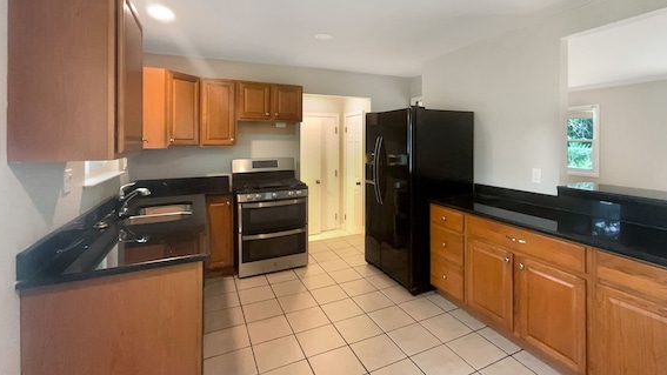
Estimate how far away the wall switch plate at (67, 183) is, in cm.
157.9
